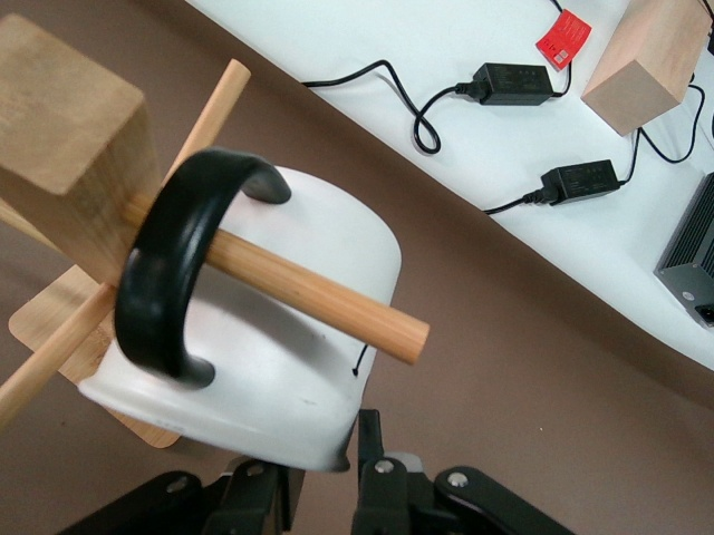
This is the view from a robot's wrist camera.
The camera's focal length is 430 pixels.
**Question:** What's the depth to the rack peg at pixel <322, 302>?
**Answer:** Approx. 92 mm.

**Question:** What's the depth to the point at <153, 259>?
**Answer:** Approx. 82 mm.

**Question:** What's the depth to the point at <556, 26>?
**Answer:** Approx. 643 mm.

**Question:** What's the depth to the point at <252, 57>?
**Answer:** Approx. 469 mm.

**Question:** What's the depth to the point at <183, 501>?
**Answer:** Approx. 105 mm.

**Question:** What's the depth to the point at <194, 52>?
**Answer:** Approx. 447 mm.

